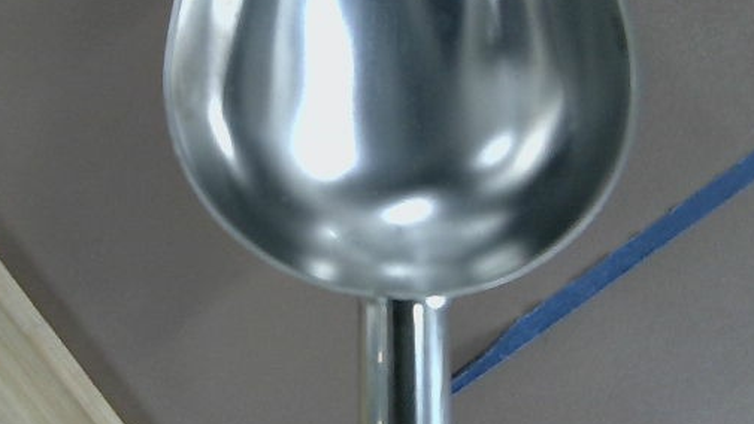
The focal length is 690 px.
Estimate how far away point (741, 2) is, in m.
0.274
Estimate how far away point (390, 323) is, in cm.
11.0
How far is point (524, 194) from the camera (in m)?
0.127
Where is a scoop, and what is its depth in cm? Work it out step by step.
Pixel: (399, 70)
Endpoints: (199, 194), (605, 194)
Size in the image = 605 - 199 = 406 px
Real size ≈ 7.8 cm
Distance from the camera = focal length · real size / size in the image = 690 · 7.8 / 406 = 13.3 cm
